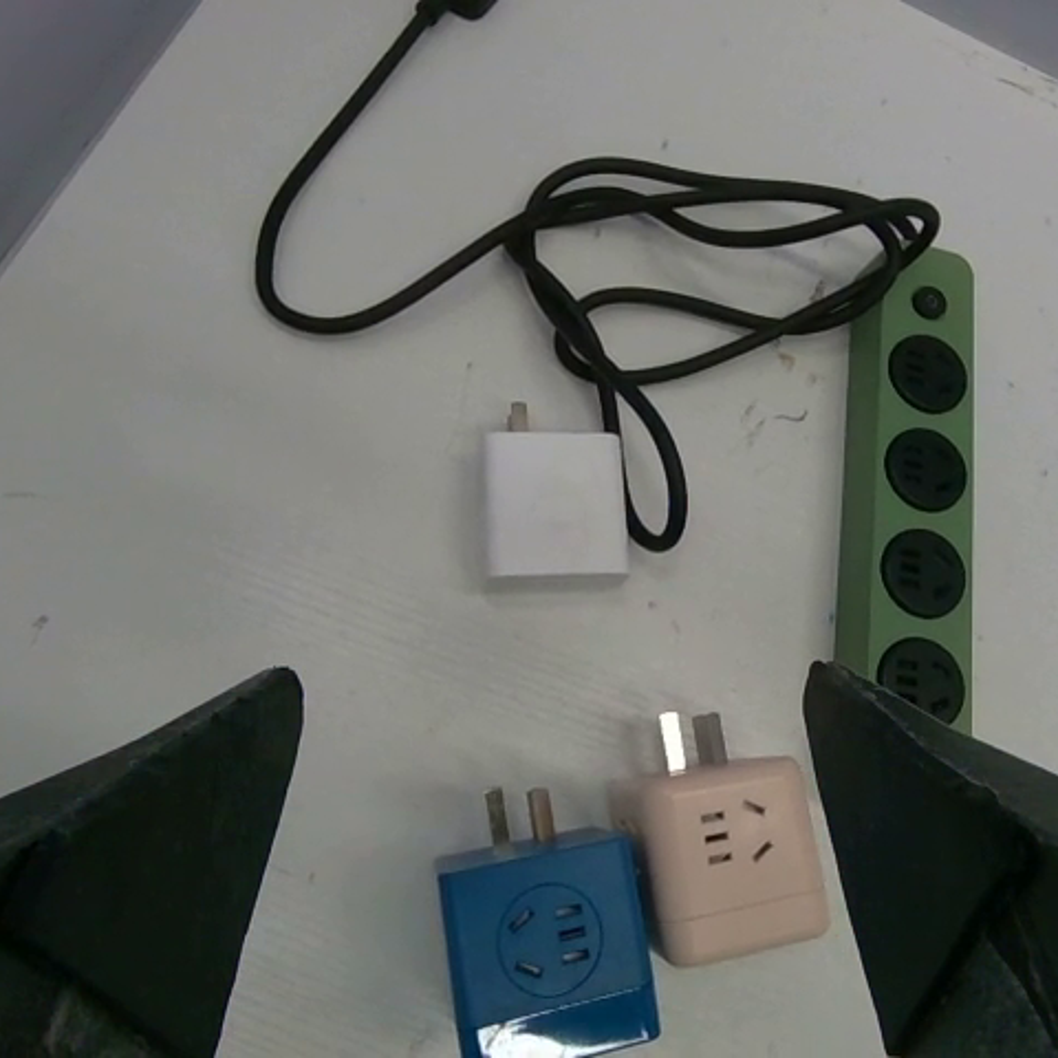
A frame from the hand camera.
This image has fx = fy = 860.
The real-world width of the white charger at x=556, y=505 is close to 5 centimeters.
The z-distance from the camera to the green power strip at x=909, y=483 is 35 centimeters.
